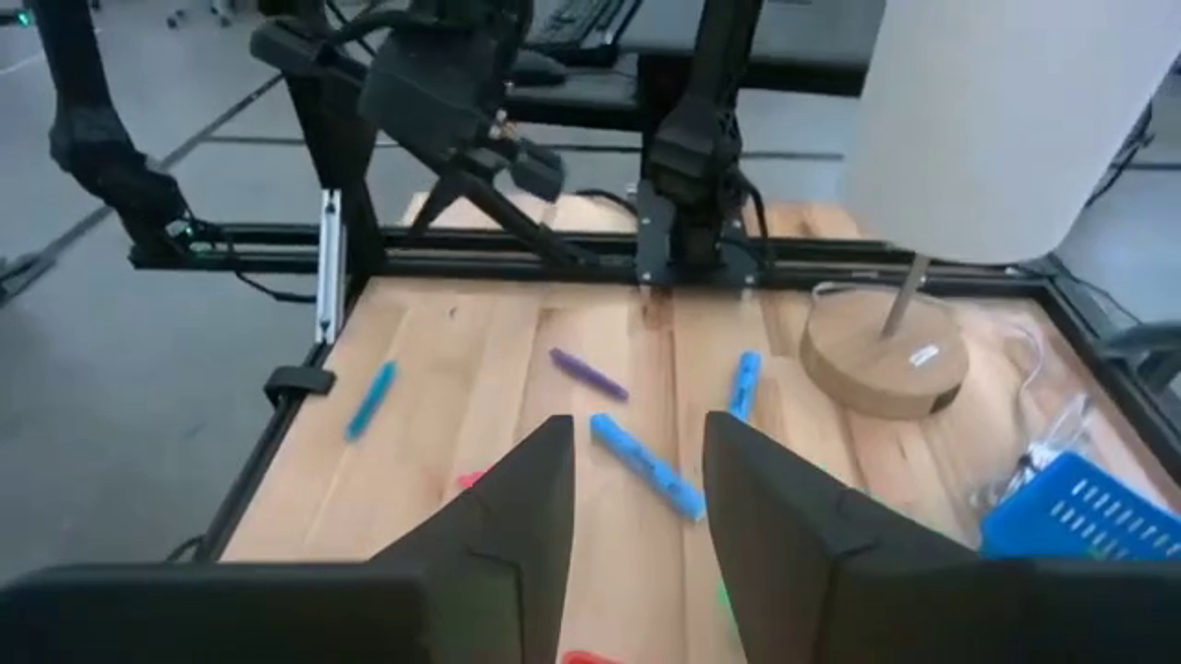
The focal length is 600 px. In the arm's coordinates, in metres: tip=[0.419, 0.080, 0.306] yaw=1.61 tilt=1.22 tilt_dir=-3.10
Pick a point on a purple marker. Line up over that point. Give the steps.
Purple marker: at (576, 367)
Spot straight below the gripper: below the picture
Gap right in the picture ≈ -0.025 m
Gap up in the picture ≈ 0.332 m
Picture right, in the arm's axes = (cos(yaw), sin(yaw)) = (cos(1.61), sin(1.61)) = (-0.039, 0.999)
Picture up, in the arm's axes = (-sin(yaw), cos(yaw)) = (-0.999, -0.039)
Move = gap right * picture right + gap up * picture up = -0.025 * (-0.039, 0.999) + 0.332 * (-0.999, -0.039) = (-0.331, -0.038) m
Goal = tip + move = (0.419, 0.080) + (-0.331, -0.038) = (0.088, 0.042) m
Distance to move = sqrt((-0.331)^2 + (-0.038)^2) = 0.333 m
Lined up already (within 0.02 m)? 0.333 >= 0.02, so no
